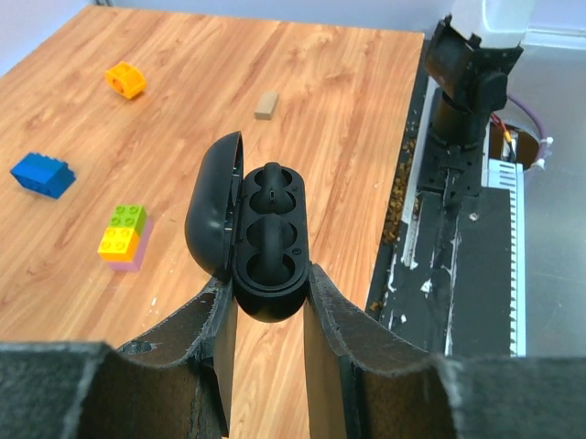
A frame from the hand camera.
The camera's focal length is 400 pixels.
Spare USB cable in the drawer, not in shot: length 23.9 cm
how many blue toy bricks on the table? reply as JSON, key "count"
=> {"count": 1}
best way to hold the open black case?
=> grip gently, don't strain the hinge
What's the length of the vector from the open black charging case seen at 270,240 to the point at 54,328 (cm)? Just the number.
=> 37.7
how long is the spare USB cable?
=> 23.9 cm
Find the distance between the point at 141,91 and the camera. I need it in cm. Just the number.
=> 63.0
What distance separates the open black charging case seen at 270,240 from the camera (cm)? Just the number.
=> 12.2
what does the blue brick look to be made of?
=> plastic
